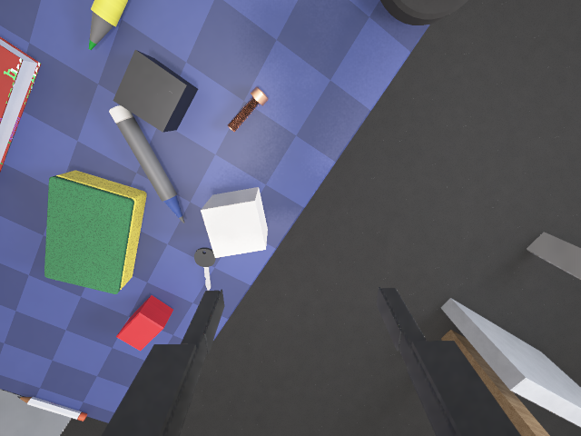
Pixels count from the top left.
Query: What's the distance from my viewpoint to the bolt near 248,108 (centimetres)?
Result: 25.0 centimetres
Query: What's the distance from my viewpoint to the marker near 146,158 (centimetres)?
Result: 25.7 centimetres
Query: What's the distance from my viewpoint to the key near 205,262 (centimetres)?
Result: 31.4 centimetres
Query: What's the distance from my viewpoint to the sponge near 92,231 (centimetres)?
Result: 26.3 centimetres
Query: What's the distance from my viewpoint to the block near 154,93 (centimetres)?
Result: 22.1 centimetres
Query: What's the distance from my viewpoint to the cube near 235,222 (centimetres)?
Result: 24.9 centimetres
